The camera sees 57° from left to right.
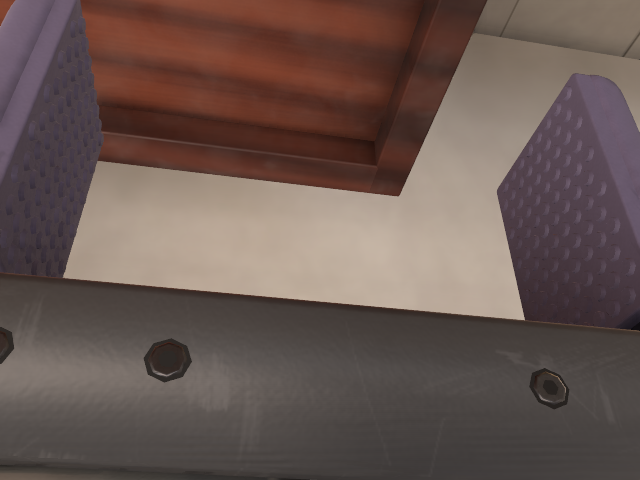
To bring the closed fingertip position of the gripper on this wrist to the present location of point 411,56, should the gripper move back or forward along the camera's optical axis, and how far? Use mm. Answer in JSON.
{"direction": "forward", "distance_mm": 286}

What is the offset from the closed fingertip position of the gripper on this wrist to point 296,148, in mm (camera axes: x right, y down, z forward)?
(-20, -46, 354)

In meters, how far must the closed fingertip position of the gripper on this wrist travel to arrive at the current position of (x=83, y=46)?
0.049

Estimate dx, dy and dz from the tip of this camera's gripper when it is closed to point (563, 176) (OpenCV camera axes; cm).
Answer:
(4.8, 1.6, -1.0)

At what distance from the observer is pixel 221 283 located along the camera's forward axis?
80.5 cm

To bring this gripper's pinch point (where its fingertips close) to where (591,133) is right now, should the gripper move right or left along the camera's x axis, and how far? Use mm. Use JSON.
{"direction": "right", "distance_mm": 50}

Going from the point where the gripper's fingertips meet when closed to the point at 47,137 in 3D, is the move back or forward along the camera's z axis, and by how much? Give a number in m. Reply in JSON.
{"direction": "back", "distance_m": 0.032}

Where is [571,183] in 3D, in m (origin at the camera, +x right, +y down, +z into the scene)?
(0.049, -0.011, 0.116)

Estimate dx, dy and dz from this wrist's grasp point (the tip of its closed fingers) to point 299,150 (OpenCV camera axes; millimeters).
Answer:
(-17, -44, 353)

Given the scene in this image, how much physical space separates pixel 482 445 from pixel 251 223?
818 mm

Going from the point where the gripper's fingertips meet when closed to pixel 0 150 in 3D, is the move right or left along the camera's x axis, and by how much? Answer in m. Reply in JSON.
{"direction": "left", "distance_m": 0.045}

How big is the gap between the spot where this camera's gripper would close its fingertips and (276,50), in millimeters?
323

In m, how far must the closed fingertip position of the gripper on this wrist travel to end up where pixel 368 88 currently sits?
0.344

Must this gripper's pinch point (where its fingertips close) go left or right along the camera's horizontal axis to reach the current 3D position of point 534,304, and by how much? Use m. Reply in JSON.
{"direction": "right", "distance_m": 0.044}

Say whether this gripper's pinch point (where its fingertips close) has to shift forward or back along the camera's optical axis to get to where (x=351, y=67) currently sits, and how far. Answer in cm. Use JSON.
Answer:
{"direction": "forward", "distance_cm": 31.4}

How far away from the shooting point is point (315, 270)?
2.770 ft

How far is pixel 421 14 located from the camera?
1.312 ft

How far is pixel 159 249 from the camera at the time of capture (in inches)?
32.23

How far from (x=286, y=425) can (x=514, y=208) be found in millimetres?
96

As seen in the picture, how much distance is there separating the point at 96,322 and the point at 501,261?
90.3 centimetres
